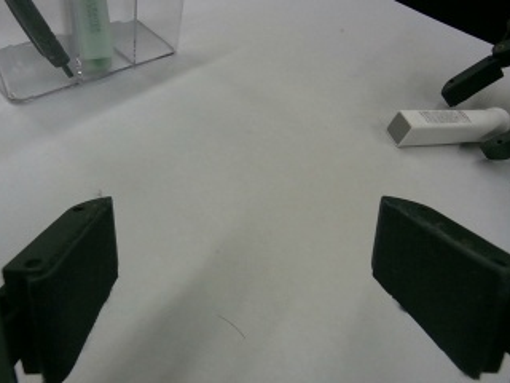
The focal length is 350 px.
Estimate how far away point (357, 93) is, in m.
0.283
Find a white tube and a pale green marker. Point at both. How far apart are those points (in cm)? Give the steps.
White tube: pixel (418, 128), depth: about 23.1 cm
Pale green marker: pixel (93, 35), depth: about 20.3 cm
Difference in the image plane: about 21.5 cm
Depth difference = 23.1 - 20.3 = 2.8 cm
Distance = sqrt(difference in the image plane^2 + depth difference^2) = sqrt(21.5^2 + 2.8^2) = 21.7 cm
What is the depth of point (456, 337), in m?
0.071
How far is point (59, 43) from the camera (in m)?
0.191
